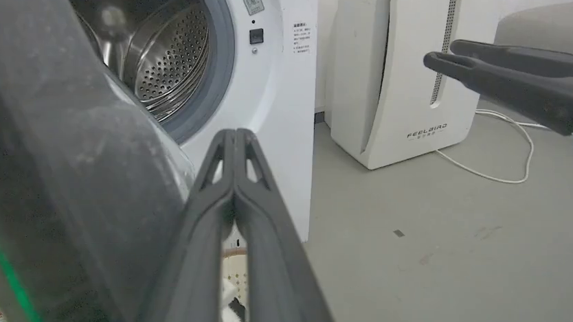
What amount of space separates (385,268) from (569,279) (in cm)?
35.7

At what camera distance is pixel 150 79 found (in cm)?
79.2

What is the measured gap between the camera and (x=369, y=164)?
3.300 feet

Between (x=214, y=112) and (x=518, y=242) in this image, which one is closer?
(x=214, y=112)

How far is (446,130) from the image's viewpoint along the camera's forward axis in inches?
41.42

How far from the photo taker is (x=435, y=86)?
0.924m

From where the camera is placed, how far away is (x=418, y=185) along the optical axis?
0.970 meters

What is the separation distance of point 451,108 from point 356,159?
0.300 m

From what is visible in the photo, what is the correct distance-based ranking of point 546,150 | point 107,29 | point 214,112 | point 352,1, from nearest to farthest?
point 214,112, point 107,29, point 352,1, point 546,150

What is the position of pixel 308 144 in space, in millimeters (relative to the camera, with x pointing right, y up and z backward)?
(37, 30, -621)

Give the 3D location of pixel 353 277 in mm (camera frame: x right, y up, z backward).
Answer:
(130, -232, -727)

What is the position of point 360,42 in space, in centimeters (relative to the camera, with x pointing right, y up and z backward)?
(18.9, 30.5, -86.4)

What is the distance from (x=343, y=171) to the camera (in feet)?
3.376

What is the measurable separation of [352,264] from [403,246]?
0.432ft

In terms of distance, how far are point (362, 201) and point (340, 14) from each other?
0.506 meters

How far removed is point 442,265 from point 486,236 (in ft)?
0.499

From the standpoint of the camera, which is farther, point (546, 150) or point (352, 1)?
point (546, 150)

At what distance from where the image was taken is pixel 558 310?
0.679 meters

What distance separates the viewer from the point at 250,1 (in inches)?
18.08

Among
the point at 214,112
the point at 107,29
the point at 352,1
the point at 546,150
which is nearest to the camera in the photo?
the point at 214,112

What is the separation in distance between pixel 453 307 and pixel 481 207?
324 millimetres

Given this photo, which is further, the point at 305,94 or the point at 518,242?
the point at 518,242

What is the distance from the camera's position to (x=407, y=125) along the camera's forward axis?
0.963 metres
